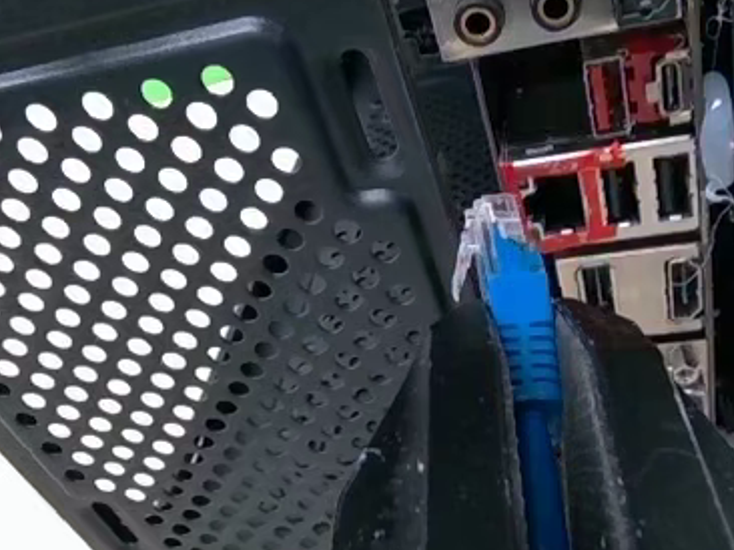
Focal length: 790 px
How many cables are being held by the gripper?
The gripper is holding one cable.
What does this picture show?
A dark gripper holds a blue network cable with a clear plug near the ports of a computer, beside a black panel full of holes.
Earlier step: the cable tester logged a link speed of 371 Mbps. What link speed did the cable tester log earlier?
The cable tester logged a link speed of 371 Mbps.
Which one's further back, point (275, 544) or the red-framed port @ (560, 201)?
Point (275, 544)
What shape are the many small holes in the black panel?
Round to oval
